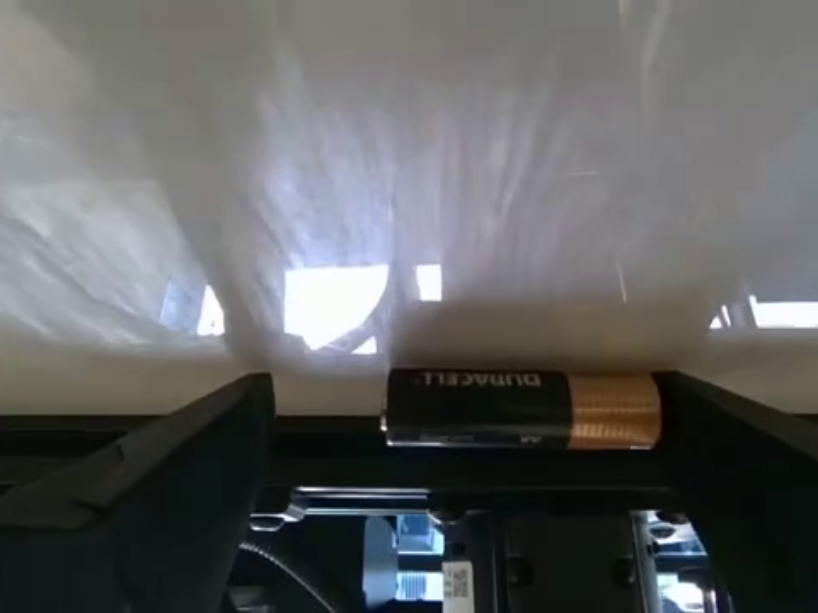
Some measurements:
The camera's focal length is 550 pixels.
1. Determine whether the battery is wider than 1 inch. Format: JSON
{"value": false}
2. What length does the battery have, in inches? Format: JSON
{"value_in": 2.0}
